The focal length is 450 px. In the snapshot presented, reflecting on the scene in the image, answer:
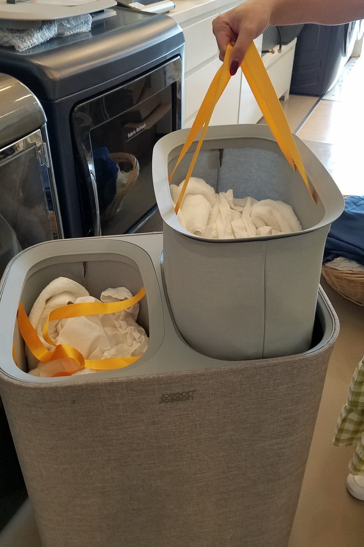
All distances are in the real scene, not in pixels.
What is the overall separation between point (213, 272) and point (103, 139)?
0.63 meters

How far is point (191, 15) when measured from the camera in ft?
4.79

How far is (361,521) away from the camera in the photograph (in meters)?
0.97

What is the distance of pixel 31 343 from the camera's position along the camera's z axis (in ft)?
2.26

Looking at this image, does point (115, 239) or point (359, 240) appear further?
point (359, 240)

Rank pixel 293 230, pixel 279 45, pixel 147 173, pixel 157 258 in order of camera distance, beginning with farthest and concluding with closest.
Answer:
1. pixel 279 45
2. pixel 147 173
3. pixel 157 258
4. pixel 293 230

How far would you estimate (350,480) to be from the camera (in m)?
1.01

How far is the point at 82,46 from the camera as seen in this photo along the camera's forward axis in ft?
2.97

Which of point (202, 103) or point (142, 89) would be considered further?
point (142, 89)

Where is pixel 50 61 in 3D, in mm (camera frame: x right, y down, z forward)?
(-242, -388, 832)

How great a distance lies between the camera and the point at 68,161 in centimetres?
94

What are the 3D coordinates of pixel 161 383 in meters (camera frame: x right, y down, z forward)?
(-0.03, 0.14, 0.58)

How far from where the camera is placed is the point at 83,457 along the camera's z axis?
64 cm

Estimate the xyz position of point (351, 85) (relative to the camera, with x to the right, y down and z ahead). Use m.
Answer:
(1.39, -1.53, 3.70)

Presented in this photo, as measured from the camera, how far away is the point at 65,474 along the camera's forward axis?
650mm

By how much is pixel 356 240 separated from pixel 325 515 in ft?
2.56

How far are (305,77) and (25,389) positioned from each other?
3.40 meters

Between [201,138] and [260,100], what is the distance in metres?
0.09

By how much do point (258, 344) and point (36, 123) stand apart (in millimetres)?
526

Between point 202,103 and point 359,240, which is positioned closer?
point 202,103

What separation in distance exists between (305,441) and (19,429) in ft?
1.37

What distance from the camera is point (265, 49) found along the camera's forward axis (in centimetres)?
253

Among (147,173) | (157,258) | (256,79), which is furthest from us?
(147,173)
